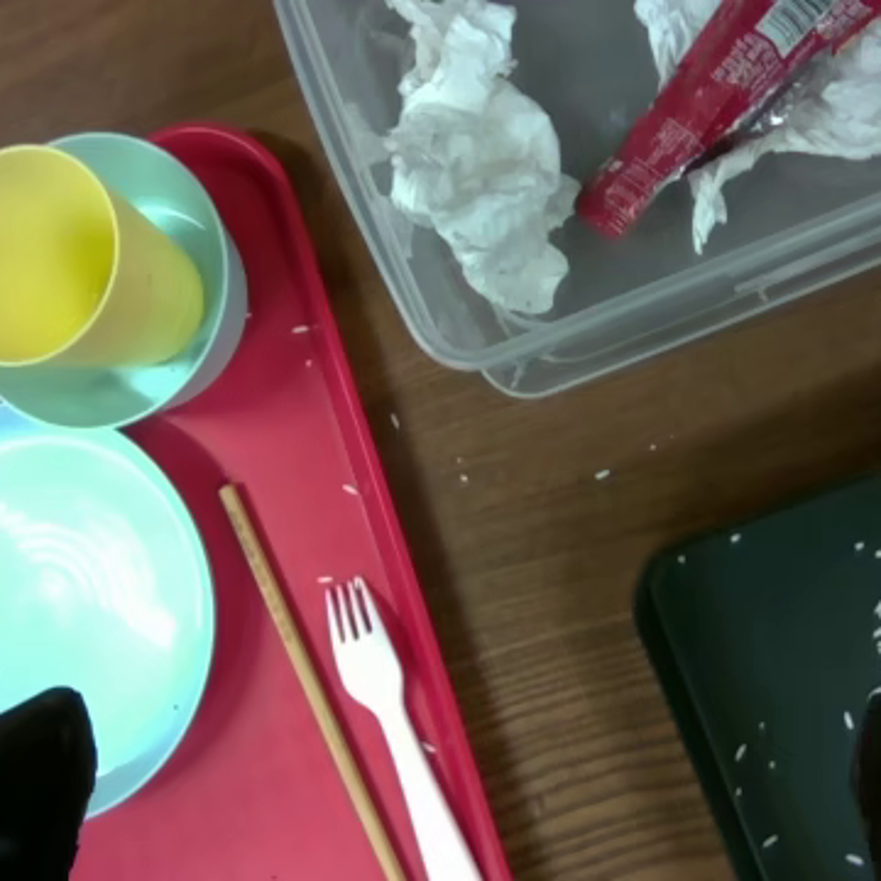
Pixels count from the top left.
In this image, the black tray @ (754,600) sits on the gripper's right.
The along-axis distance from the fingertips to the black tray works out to 18.7 cm.
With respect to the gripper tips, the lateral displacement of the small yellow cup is 16.3 cm left.
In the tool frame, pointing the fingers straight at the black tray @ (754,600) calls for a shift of 11.0 cm right and 11.7 cm down.
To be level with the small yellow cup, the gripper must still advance 23.7 cm.
